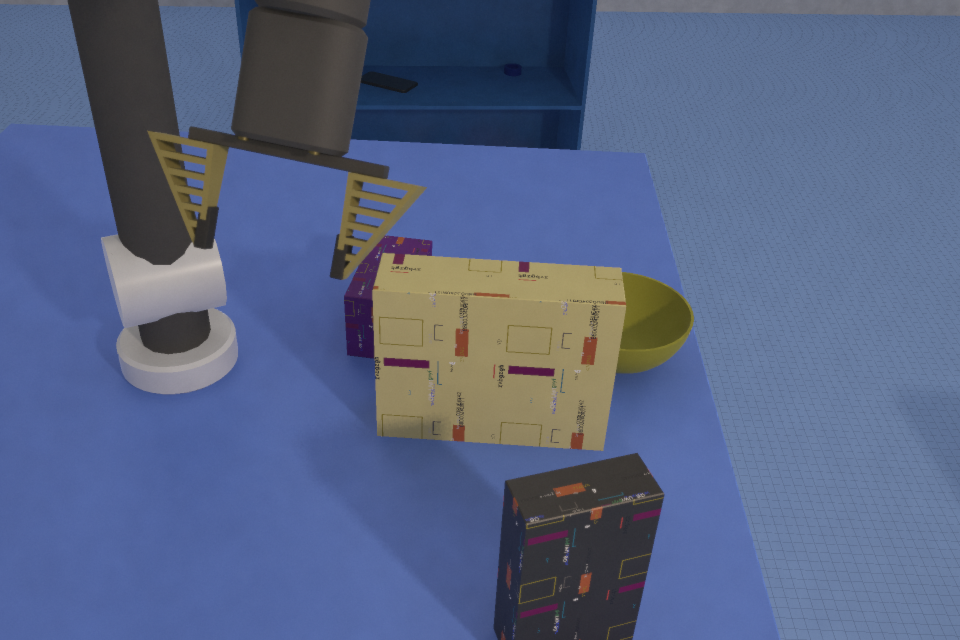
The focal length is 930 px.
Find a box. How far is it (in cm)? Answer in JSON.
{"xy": [576, 551], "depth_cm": 62.2}
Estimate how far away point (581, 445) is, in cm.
87.6
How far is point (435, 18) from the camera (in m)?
2.51
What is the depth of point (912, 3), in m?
4.20
